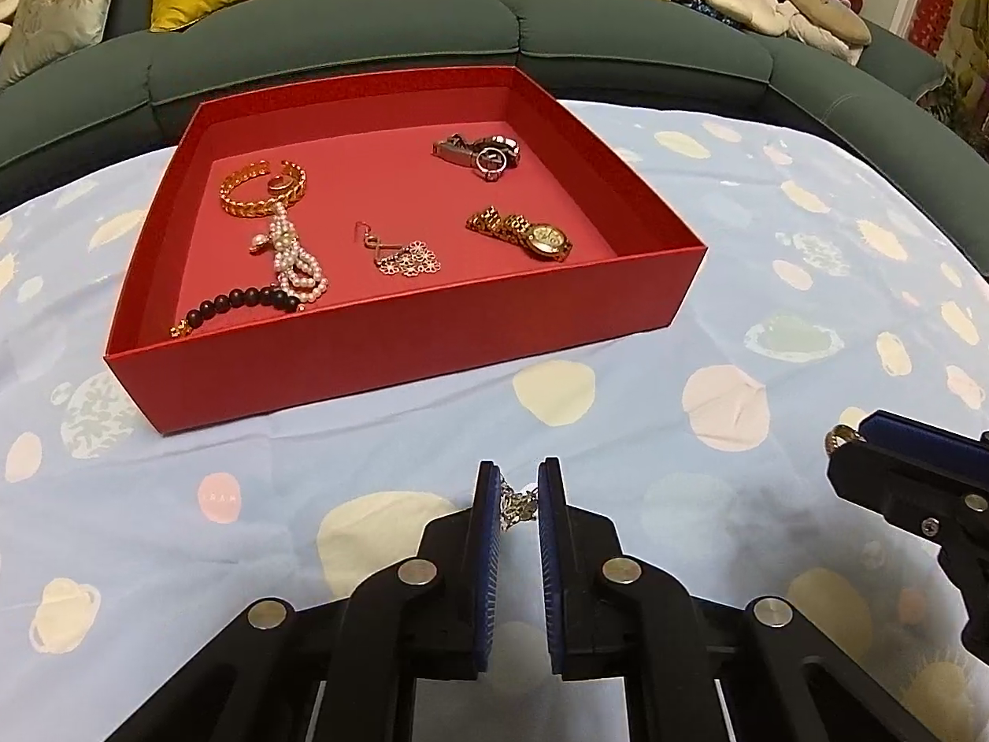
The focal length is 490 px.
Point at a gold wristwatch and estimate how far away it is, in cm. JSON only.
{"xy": [548, 241], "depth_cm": 24.8}
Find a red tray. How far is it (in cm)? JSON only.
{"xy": [364, 131], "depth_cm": 32.2}
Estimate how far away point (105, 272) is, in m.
0.205
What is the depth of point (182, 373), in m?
0.137
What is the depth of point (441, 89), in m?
0.320
